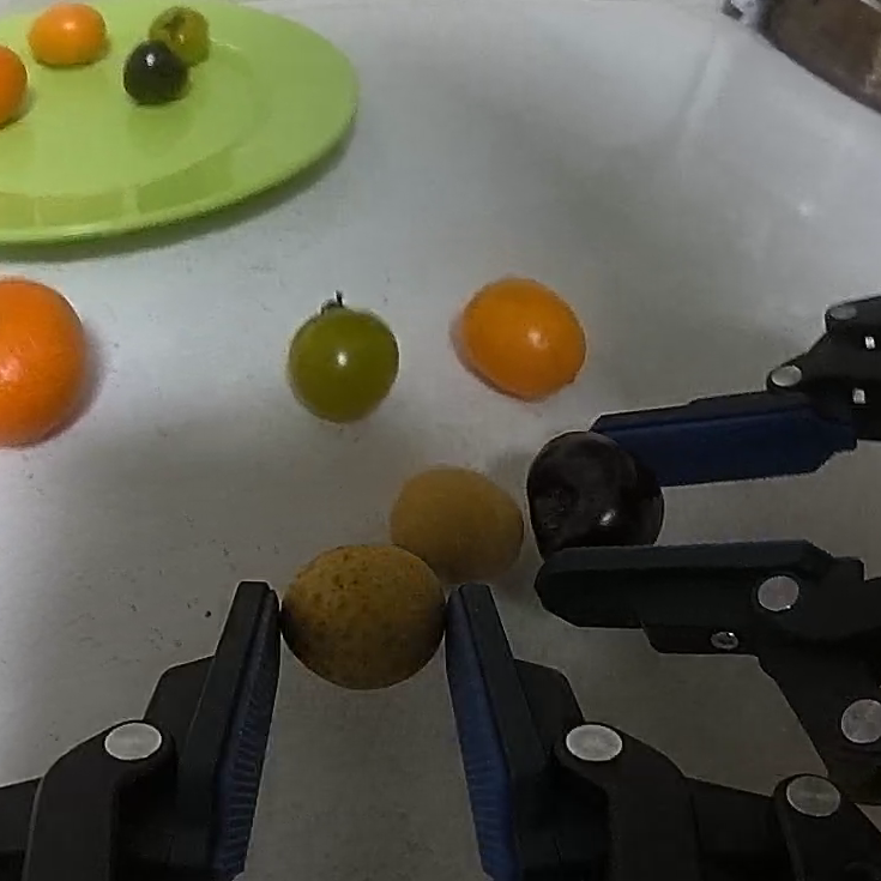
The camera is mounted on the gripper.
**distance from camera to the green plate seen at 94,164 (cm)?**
25.0

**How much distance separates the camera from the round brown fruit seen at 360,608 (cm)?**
11.5

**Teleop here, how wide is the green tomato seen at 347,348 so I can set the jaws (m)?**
0.029

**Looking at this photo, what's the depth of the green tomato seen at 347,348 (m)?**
0.178

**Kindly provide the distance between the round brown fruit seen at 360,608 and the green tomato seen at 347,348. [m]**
0.079

